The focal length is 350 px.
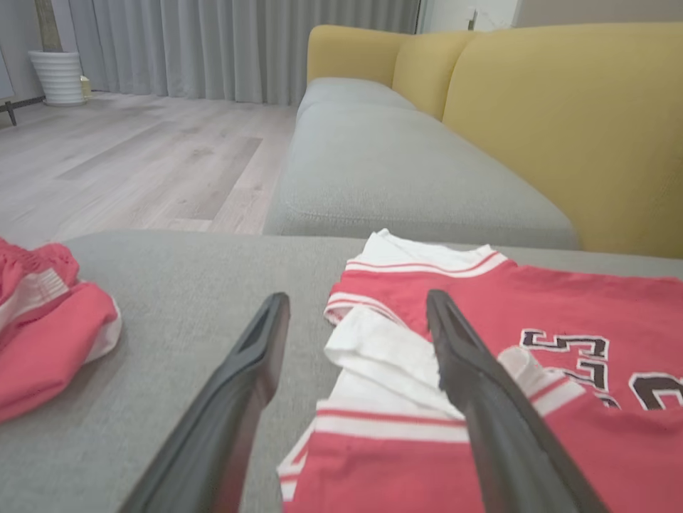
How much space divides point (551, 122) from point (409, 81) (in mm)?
1459

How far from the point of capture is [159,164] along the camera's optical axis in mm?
1714

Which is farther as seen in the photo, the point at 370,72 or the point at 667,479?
the point at 370,72

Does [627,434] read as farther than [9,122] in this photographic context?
No

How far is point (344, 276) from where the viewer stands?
0.318 metres

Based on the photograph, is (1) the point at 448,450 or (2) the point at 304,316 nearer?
(1) the point at 448,450

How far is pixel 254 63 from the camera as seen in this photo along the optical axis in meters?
3.319

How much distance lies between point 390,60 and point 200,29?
1856mm

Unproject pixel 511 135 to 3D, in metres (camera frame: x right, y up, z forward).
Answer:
(0.463, 0.330, 0.933)

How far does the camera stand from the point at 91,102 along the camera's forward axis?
2.861m

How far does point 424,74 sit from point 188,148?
51.80 inches

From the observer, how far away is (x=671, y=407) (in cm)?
20.7

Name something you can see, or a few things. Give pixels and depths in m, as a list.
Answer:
- white planter (59,78): 2.603 m
- wooden floor (77,164): 1.607 m

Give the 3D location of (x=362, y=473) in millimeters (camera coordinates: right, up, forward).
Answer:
(10, -103, 159)

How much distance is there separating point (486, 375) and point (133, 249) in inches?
14.95

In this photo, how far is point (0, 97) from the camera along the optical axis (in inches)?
77.01

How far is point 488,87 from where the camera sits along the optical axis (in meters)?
1.102

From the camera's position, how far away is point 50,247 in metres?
0.290
